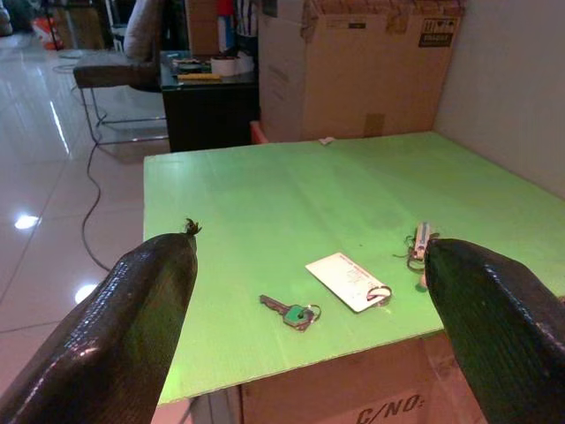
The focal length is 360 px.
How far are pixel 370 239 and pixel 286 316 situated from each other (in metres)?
0.168

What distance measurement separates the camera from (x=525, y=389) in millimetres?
61

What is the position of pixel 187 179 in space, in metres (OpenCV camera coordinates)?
(-0.154, -0.054, 0.559)

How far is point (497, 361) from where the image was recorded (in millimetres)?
69

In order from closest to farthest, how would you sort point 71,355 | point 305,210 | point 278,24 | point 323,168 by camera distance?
point 71,355
point 305,210
point 323,168
point 278,24

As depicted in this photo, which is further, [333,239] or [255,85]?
[255,85]

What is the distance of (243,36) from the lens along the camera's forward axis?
1.195m

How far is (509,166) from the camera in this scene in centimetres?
64.3

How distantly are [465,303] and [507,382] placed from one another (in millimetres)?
18

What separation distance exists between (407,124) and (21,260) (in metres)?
1.193

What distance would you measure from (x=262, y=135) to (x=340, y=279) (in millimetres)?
670

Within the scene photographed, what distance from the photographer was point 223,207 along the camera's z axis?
495mm

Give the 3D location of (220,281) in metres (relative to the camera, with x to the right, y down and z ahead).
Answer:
(-0.068, 0.069, 0.369)

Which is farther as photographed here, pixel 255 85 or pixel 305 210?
pixel 255 85

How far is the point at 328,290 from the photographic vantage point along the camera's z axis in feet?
1.195

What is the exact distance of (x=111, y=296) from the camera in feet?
0.216

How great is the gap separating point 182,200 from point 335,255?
234 mm

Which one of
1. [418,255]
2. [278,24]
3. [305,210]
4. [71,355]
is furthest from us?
[278,24]

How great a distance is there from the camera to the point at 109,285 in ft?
0.225

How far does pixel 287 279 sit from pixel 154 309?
0.309 meters

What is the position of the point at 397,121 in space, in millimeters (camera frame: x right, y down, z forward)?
(242, -201, 773)

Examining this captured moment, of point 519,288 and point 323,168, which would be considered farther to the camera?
point 323,168

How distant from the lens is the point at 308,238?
44.1 centimetres
